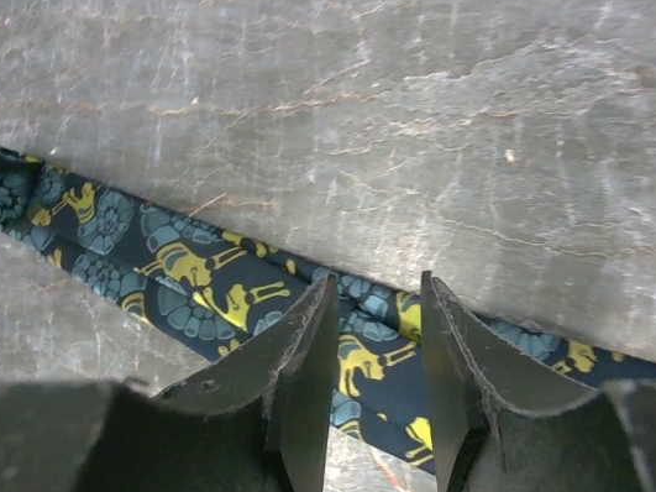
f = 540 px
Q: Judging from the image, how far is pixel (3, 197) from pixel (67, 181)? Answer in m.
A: 0.038 meters
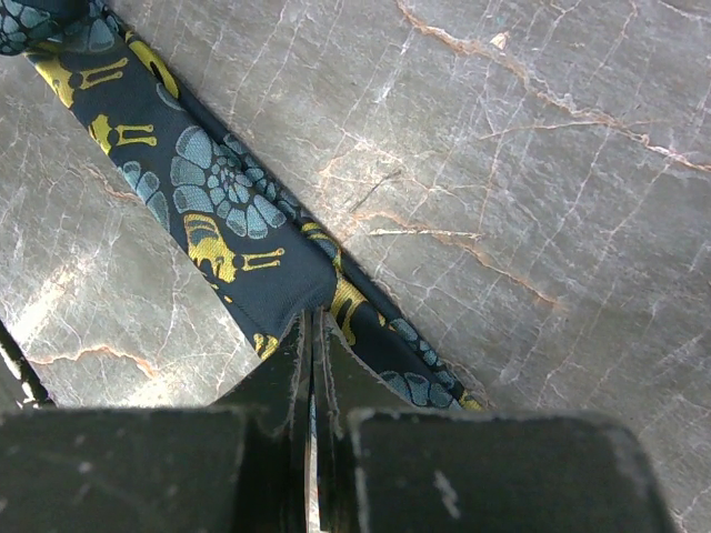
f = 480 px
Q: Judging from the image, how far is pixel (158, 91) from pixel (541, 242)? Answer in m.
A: 0.133 meters
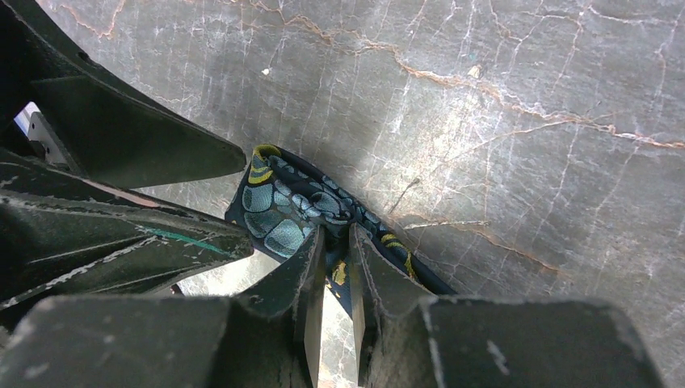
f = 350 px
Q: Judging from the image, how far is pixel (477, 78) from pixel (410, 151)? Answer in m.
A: 0.037 meters
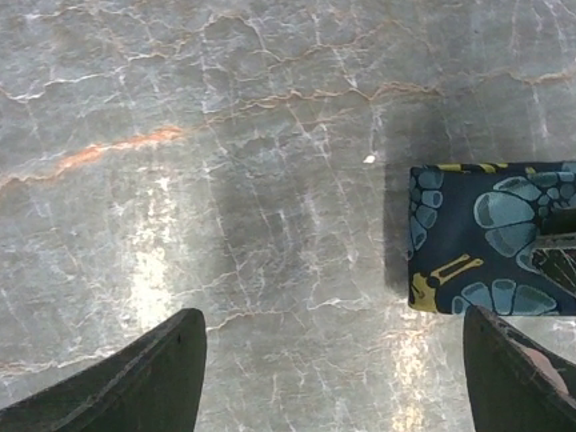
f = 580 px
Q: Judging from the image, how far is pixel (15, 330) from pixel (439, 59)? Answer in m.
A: 0.214 meters
